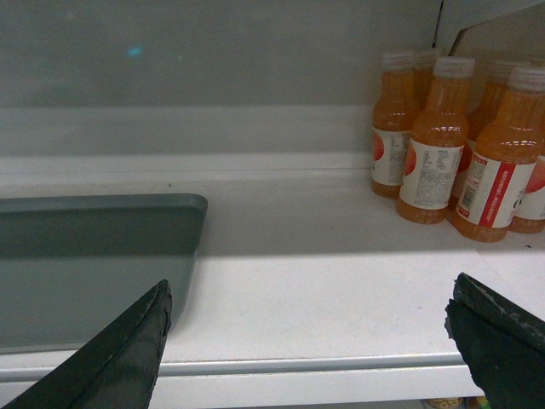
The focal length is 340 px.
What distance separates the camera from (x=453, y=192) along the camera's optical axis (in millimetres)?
453

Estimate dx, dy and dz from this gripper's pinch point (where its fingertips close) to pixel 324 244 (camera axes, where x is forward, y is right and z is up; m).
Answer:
(0.313, 0.047, -0.018)

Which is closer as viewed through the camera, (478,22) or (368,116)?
(478,22)

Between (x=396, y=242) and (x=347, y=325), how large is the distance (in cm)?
15.4

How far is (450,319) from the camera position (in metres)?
0.100

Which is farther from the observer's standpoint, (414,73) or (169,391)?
(414,73)

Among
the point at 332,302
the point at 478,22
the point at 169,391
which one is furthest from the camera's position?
the point at 478,22

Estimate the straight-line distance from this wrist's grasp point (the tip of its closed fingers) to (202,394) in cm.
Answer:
21.1

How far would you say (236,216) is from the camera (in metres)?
0.469

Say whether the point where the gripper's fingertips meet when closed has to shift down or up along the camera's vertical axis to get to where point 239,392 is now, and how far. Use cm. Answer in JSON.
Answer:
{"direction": "down", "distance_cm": 11.9}

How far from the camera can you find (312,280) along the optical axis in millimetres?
354

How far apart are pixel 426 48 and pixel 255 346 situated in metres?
0.447

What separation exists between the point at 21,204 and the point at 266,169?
13.94 inches

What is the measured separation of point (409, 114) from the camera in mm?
448

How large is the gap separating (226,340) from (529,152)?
367mm

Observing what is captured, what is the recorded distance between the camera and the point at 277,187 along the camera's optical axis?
54.5 cm

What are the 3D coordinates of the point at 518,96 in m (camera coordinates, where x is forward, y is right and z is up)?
(0.357, 0.251, 0.119)

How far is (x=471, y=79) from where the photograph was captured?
377 millimetres

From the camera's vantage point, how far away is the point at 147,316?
0.268ft

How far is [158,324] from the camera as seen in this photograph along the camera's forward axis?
0.290ft

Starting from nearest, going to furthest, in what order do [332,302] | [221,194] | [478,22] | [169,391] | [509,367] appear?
[509,367] < [169,391] < [332,302] < [478,22] < [221,194]

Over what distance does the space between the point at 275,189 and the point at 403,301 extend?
10.77 inches

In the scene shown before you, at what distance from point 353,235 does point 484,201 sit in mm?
156

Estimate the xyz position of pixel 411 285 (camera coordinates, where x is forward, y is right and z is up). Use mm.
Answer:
(350, 136, -77)

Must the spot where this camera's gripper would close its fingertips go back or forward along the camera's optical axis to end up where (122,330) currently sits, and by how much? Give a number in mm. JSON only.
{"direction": "back", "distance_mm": 24}

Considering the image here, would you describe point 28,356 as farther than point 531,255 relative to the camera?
No

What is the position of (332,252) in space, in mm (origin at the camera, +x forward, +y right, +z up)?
(398, 62, -49)
